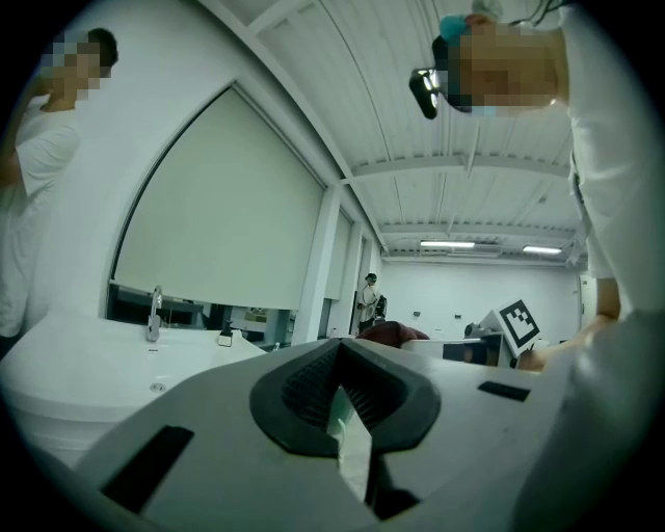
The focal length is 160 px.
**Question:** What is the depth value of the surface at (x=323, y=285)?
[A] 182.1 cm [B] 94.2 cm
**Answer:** [A]

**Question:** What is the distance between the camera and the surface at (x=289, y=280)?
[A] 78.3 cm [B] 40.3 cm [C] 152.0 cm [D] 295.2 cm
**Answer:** [C]

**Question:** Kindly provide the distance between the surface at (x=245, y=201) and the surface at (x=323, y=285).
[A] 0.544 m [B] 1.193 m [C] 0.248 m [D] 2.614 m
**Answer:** [B]

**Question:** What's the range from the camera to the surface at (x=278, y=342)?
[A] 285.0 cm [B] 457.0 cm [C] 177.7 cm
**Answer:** [C]

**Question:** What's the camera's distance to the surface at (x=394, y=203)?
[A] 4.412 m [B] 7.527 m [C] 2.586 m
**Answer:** [C]

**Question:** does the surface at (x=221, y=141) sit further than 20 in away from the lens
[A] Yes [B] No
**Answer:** [A]

